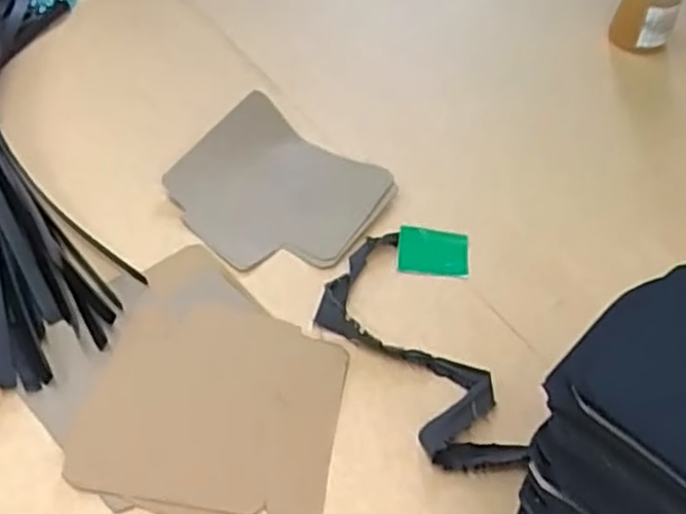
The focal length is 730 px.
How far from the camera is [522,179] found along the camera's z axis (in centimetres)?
73.0

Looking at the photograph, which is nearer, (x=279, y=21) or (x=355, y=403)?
(x=355, y=403)

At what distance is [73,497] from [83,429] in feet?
0.155

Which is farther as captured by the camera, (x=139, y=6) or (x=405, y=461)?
(x=139, y=6)

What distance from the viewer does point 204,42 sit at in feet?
2.465

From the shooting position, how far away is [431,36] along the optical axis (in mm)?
781

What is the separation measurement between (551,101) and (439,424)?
1.328 ft

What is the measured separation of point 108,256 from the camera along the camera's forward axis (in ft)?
1.942

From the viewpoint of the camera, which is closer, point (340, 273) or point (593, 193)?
point (340, 273)

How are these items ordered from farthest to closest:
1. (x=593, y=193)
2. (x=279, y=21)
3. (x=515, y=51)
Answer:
(x=279, y=21), (x=515, y=51), (x=593, y=193)

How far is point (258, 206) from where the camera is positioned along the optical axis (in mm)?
636

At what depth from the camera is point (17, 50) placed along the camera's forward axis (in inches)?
30.62

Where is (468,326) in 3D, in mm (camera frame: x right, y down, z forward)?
(99, 55, 578)

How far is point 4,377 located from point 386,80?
1.516 feet

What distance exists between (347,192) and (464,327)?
16.0cm

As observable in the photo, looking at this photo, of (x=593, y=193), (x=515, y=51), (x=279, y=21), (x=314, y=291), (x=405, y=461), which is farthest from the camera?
(x=279, y=21)

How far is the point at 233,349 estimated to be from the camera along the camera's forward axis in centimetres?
55.6

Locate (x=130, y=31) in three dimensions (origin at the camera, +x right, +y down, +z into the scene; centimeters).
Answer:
(-22.7, -24.1, 78.5)

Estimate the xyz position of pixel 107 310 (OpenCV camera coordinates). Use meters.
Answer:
(-0.176, 0.040, 0.550)

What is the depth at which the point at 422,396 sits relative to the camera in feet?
1.758

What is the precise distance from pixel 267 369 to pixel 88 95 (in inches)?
14.06

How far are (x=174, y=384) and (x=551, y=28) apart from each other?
0.562m

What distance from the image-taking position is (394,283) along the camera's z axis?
1.975 feet
